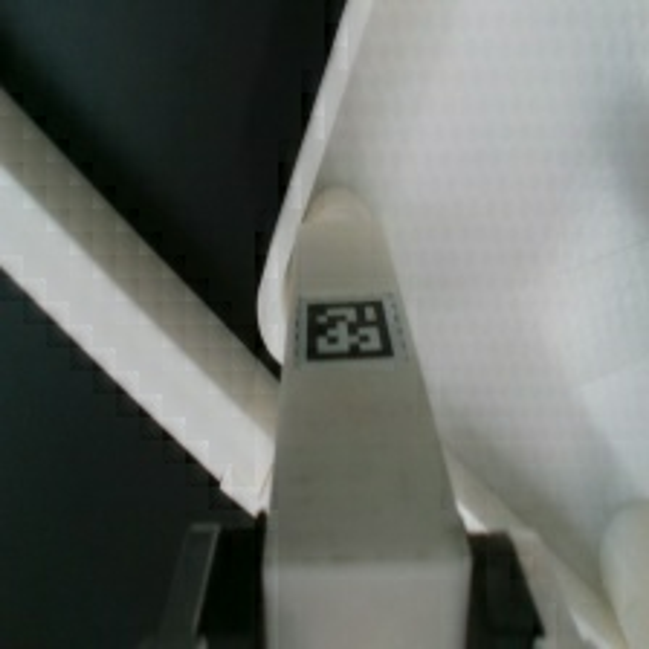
Operator: Checking: how far is pixel (53, 56) from my camera right now?
A: 178 mm
B: 501 mm
C: 299 mm
D: 841 mm
Robot: A
Operator: Checking: how far is pixel (140, 488) from my camera right now?
A: 1320 mm
B: 724 mm
C: 218 mm
D: 397 mm
Robot: C
Operator: Checking: how far is pixel (270, 149) from my camera right now?
A: 279 mm
B: 184 mm
Robot: B
Operator: Checking: how far is pixel (262, 270) from my camera right now?
A: 82 mm
B: 194 mm
C: 126 mm
D: 53 mm
Robot: B
